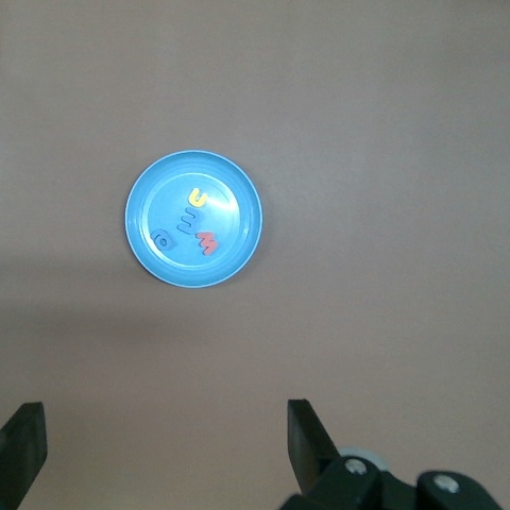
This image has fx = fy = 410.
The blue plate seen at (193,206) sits 0.608 meters from the camera.
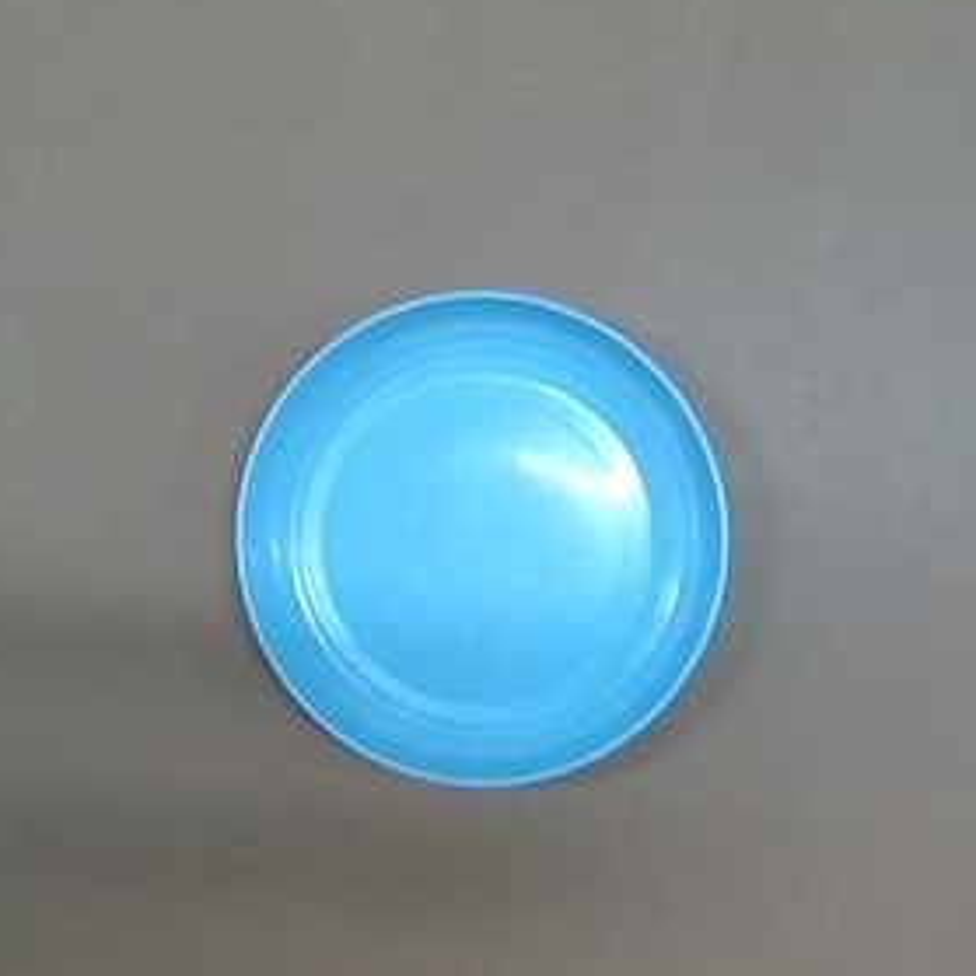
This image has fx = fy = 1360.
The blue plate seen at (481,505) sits 0.558 meters from the camera.
